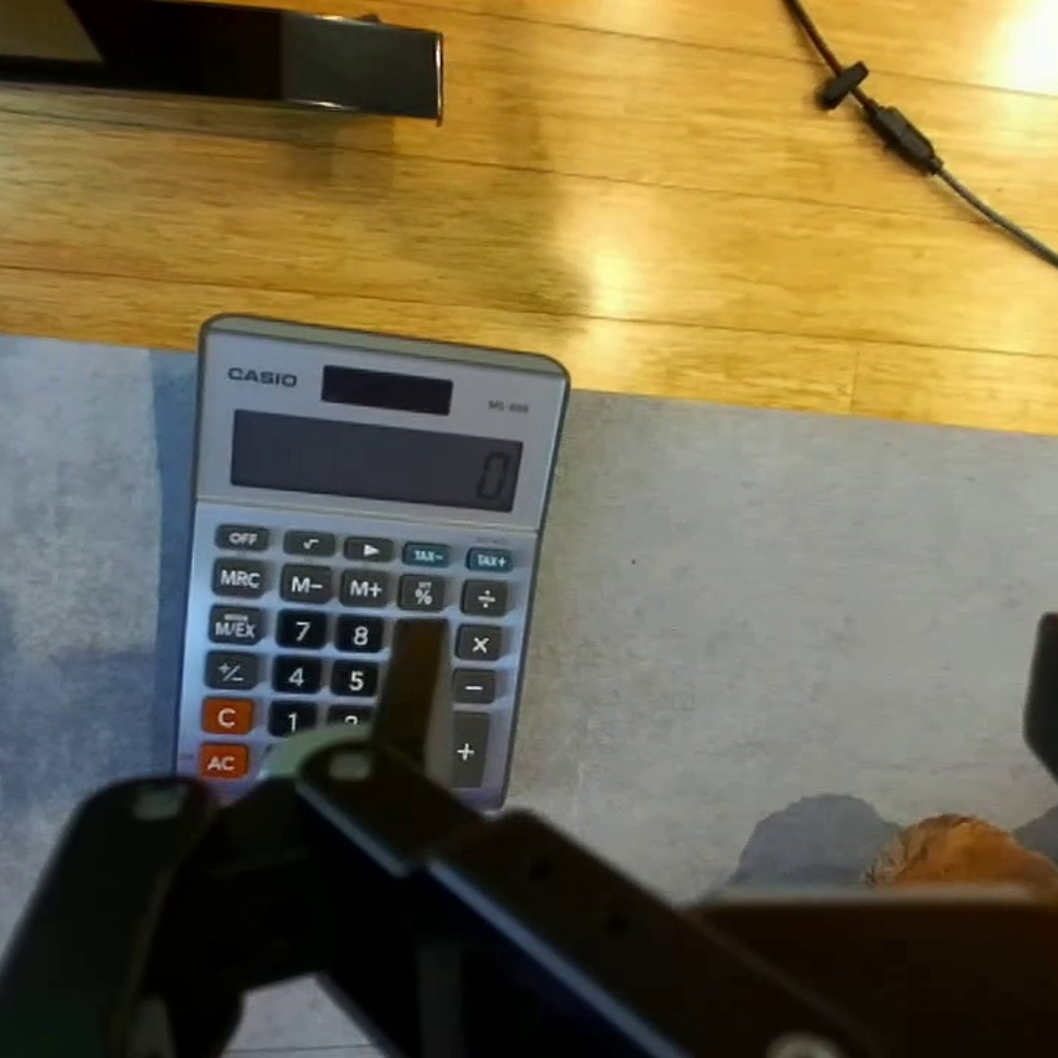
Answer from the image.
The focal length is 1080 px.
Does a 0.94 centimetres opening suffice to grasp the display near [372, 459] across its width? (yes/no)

No.

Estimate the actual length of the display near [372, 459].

8.2 centimetres.

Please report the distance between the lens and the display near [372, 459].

31.0 centimetres.

